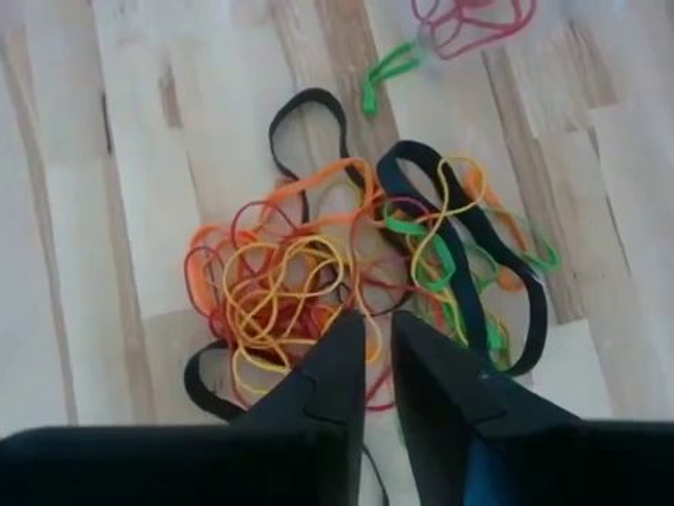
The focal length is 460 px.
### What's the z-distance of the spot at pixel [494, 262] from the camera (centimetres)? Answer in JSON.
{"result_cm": 28.2}

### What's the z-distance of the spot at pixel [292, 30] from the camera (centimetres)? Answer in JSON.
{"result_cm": 30.3}

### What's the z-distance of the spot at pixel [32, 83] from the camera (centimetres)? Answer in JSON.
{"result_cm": 28.9}

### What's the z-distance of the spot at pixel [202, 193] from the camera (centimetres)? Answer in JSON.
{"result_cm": 28.4}

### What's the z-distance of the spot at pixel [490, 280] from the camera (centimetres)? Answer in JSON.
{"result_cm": 28.1}

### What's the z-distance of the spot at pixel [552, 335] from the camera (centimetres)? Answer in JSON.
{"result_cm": 28.1}

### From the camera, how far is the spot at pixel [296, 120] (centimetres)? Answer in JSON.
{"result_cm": 29.4}

